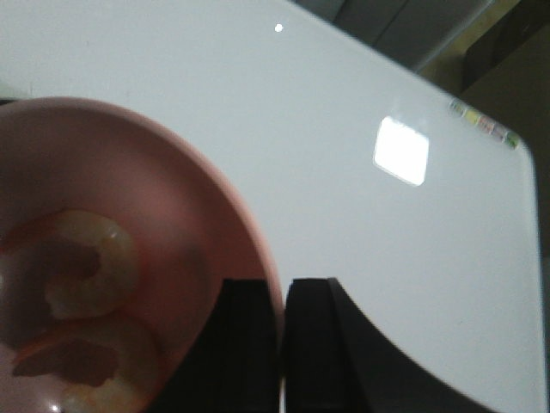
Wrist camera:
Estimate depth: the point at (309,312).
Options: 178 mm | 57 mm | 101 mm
101 mm

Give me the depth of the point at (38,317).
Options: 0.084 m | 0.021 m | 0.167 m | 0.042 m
0.167 m

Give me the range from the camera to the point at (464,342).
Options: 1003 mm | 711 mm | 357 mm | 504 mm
504 mm

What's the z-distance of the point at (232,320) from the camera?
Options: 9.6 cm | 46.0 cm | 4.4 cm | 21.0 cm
9.6 cm

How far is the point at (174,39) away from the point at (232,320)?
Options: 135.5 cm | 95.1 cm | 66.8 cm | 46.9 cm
46.9 cm

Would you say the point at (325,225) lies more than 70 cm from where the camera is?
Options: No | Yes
No

